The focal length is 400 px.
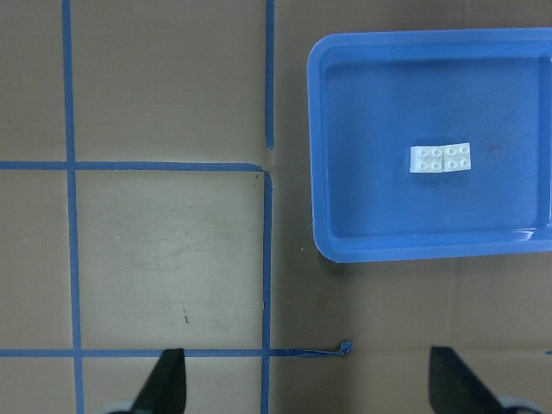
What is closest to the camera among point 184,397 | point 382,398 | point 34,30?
point 184,397

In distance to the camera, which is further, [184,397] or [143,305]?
[143,305]

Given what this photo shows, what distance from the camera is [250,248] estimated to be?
1.670 feet

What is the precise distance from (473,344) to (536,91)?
33.6 centimetres

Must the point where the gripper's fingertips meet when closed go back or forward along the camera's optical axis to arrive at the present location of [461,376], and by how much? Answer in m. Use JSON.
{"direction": "back", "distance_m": 0.039}

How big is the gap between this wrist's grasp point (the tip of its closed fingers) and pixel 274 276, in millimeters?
355

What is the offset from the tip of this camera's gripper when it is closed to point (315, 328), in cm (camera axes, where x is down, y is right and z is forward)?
(10.1, 3.4, 36.1)

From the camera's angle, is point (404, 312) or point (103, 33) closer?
point (103, 33)

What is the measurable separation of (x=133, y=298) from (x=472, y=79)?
1.667 ft

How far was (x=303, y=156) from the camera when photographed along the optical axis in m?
0.499

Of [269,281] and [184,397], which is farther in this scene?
[269,281]

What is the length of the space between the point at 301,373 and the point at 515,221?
0.341 m

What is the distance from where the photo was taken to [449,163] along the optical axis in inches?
19.06

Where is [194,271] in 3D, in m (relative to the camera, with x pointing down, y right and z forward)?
(0.083, -0.109, 0.509)

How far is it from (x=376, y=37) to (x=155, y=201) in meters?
0.328

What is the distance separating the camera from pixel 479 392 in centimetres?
11.3

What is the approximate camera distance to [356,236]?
1.674 feet

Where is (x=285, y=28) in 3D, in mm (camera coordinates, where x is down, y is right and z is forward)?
(-216, 6, 483)

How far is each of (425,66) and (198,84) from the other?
280mm

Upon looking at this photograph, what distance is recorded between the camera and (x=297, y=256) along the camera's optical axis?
20.15 inches

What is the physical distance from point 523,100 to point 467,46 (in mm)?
105

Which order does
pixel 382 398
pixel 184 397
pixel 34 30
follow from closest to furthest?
pixel 184 397 < pixel 34 30 < pixel 382 398

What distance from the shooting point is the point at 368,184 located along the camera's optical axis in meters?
0.504

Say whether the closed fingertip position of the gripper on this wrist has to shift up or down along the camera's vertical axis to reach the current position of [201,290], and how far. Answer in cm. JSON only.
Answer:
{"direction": "down", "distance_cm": 4.9}

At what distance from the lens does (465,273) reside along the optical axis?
520 mm

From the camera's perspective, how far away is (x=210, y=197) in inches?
19.73

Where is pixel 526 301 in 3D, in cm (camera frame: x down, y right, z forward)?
(12.6, 32.7, 52.7)
